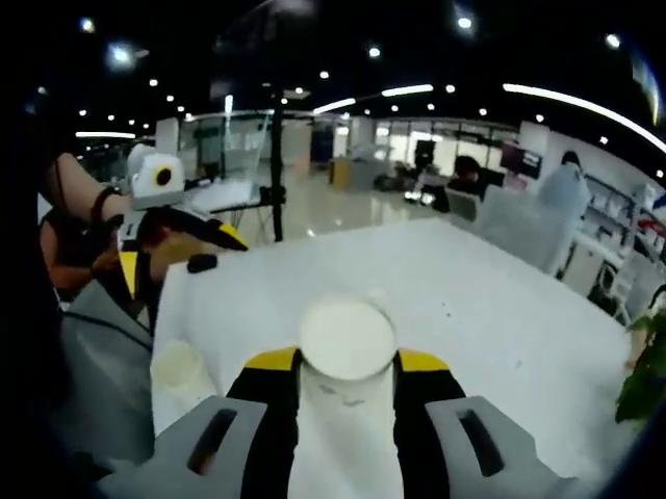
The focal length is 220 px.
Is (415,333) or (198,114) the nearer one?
(415,333)

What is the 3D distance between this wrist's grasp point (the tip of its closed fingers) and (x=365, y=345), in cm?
2.8

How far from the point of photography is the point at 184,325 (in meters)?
0.340

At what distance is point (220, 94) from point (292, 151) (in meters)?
2.547

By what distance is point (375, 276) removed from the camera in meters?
0.565

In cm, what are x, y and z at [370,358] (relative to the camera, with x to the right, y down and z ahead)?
(1.3, 5.0, 9.7)

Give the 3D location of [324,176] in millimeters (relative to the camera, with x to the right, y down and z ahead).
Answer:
(-531, -2042, 5576)

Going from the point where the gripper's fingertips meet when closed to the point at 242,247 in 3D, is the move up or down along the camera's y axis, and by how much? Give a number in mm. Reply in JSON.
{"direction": "up", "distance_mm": 63}

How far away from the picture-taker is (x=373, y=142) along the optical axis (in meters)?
5.208

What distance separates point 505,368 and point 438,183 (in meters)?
4.667

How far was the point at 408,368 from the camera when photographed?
0.291ft

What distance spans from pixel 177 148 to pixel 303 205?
4.216m

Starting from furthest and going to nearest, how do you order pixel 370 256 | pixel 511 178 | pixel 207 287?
pixel 511 178 → pixel 370 256 → pixel 207 287

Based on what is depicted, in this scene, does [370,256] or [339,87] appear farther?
[339,87]

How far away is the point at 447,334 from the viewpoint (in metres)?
0.381

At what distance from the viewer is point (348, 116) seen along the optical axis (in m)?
4.925

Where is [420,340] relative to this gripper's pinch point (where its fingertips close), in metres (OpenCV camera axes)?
(0.130, 0.106, 0.242)

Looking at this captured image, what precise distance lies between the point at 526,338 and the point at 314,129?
5.871 metres

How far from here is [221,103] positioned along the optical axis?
3974 mm

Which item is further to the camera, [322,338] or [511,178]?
[511,178]

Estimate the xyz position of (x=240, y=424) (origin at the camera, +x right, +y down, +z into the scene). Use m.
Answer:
(-0.029, 0.049, 0.044)

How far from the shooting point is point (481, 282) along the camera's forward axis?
0.558 meters

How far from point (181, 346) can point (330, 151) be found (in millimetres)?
5803

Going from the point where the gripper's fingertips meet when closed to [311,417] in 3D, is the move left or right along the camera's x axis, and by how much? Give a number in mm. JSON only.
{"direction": "left", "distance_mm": 55}

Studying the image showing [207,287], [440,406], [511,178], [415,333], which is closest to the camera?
[440,406]

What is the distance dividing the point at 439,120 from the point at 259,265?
226.85 inches

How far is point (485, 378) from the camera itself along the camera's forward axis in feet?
0.908
